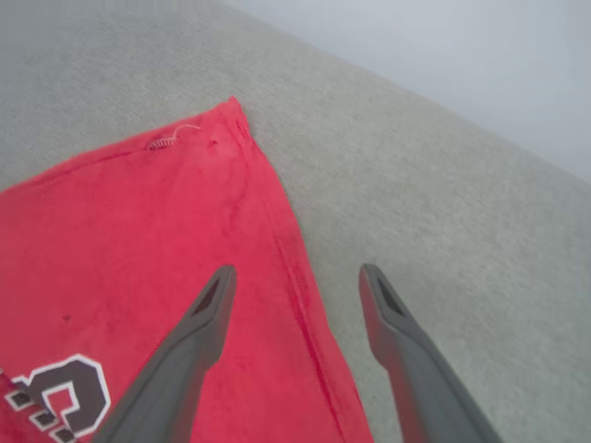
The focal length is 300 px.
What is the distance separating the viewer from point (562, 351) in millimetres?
203

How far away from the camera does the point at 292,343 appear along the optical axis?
191 millimetres

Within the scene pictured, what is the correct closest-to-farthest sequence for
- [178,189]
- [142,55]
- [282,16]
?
1. [178,189]
2. [142,55]
3. [282,16]

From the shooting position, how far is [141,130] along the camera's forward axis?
24.4 centimetres

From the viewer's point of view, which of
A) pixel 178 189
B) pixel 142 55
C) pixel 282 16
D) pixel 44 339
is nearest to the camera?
pixel 44 339

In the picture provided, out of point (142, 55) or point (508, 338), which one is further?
point (142, 55)

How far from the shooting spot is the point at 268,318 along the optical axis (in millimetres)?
196

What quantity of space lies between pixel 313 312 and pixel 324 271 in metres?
0.029

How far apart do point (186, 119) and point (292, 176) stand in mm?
100

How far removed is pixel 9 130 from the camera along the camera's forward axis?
0.244 metres

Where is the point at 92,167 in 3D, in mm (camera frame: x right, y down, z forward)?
(-152, -41, 223)

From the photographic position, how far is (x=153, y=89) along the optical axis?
0.260 m

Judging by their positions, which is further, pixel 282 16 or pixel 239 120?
pixel 282 16

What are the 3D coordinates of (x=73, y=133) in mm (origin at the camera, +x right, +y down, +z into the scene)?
(-183, -73, 242)

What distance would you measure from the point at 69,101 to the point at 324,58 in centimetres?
23.2

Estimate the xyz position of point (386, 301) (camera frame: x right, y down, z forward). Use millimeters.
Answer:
(26, 23, 88)

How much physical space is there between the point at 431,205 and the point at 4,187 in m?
0.332

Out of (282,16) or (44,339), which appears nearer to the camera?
(44,339)

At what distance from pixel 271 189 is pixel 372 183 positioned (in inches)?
3.09

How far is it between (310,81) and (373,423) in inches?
10.50

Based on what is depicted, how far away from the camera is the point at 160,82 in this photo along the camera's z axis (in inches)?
10.37

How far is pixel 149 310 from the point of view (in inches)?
7.37

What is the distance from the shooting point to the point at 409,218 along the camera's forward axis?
8.99 inches
